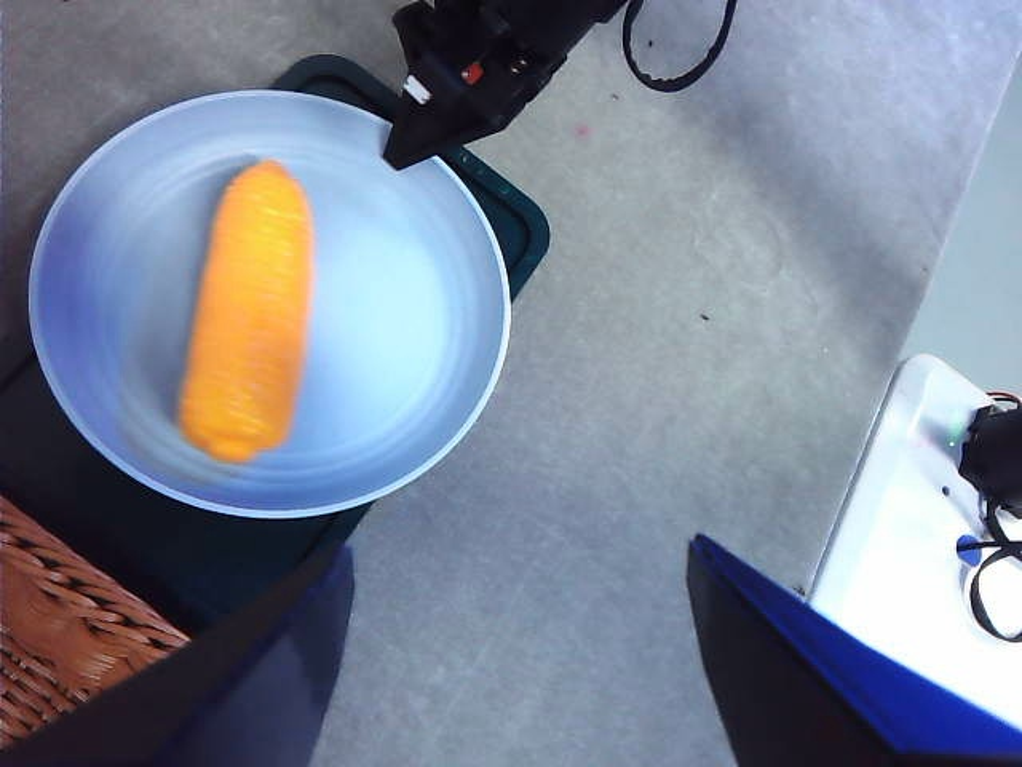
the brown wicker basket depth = 0.262 m.
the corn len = 0.140 m.
